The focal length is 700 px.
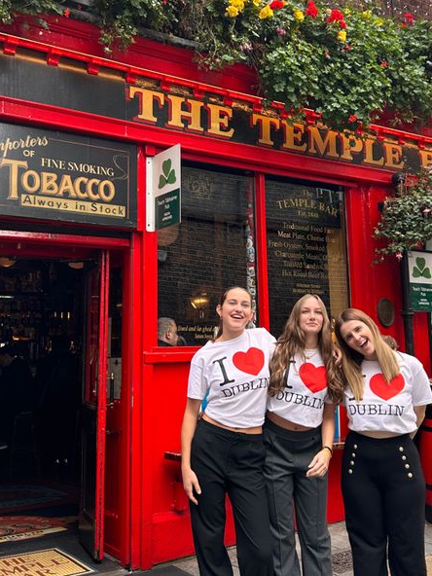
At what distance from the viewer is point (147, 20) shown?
5740mm

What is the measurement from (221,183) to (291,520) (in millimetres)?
3418

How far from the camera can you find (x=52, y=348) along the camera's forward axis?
974 centimetres

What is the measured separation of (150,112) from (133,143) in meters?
0.32

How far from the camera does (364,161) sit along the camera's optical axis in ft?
24.2

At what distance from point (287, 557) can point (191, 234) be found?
3112 mm

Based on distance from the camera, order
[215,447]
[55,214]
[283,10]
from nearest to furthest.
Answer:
[215,447] < [55,214] < [283,10]

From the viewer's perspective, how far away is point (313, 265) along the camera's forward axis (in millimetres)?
7103

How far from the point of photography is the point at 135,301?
18.9 ft

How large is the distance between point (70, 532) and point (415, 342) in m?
4.02

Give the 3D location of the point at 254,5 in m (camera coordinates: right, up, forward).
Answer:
(0.35, 2.57, 6.16)

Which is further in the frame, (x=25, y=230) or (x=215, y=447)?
(x=25, y=230)

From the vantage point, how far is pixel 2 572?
536 cm

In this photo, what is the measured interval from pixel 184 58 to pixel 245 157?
1055 millimetres

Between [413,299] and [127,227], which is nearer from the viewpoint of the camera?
[127,227]

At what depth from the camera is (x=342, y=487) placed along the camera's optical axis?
397 centimetres

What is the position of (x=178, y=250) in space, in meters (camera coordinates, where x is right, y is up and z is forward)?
(-0.33, 0.33, 6.15)

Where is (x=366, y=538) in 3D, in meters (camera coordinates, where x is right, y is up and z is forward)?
(0.80, -1.33, 3.81)

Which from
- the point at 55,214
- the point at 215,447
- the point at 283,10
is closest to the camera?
the point at 215,447

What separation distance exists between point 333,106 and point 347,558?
12.6 feet

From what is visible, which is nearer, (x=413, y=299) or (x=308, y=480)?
(x=308, y=480)

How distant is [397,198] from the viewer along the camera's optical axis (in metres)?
7.31

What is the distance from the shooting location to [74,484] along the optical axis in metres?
8.47
